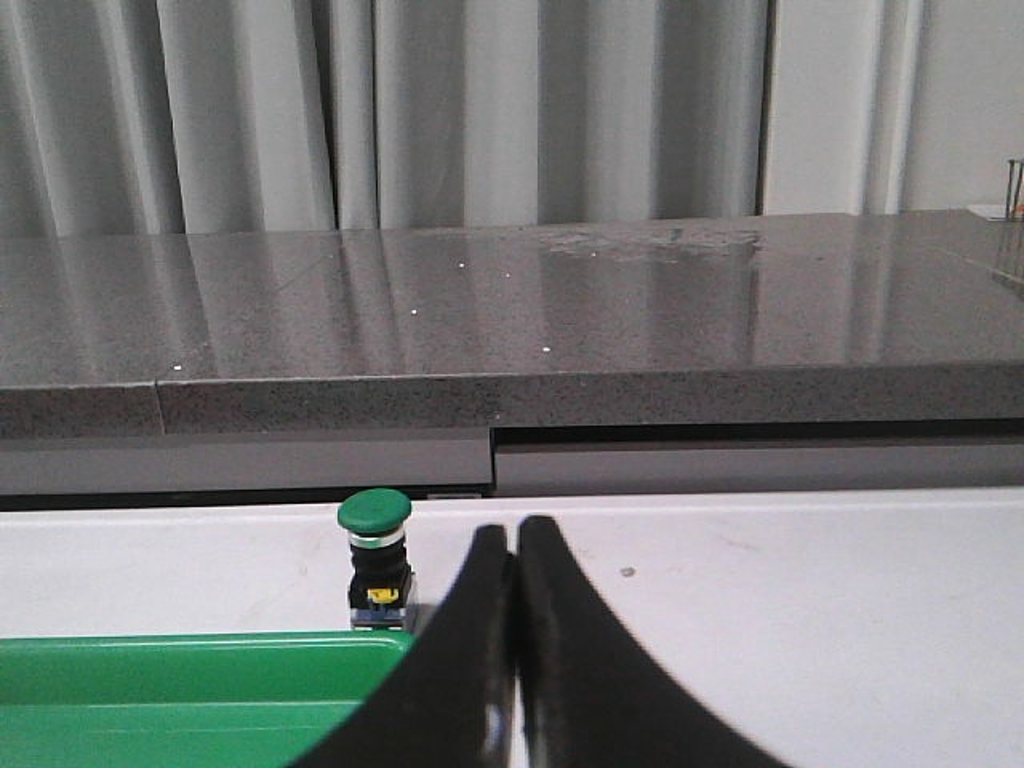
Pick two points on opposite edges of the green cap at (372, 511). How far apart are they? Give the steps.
Physical size ≈ 3.8 cm
Edge pixels: (338, 511), (410, 511)
Size in pixels = 410 - 338 = 72 px
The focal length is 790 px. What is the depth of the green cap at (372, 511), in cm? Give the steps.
Distance = focal length · physical size / size in pixels = 790 · 3.8 / 72 = 41.7 cm
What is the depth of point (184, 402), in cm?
54.0
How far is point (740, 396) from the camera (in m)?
0.527
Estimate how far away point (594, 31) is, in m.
1.082
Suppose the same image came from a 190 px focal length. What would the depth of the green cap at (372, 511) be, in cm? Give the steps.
Distance = focal length · physical size / size in pixels = 190 · 3.8 / 72 = 10.0 cm
